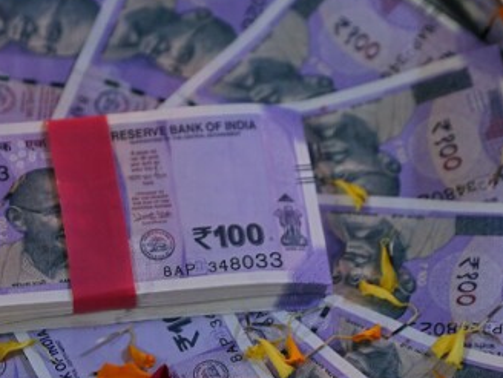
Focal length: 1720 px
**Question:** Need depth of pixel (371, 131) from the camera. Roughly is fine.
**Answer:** about 24 inches

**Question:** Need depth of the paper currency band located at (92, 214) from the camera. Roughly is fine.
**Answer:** about 22 inches

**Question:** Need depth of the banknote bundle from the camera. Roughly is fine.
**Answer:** about 22 inches

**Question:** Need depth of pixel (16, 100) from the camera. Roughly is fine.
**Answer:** about 23 inches

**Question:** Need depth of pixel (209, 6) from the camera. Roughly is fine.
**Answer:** about 24 inches

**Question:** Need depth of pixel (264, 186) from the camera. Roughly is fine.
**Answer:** about 23 inches

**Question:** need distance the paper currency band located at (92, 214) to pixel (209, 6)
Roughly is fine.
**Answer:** about 4 inches

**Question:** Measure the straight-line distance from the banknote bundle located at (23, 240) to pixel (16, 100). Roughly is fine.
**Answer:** about 2 inches

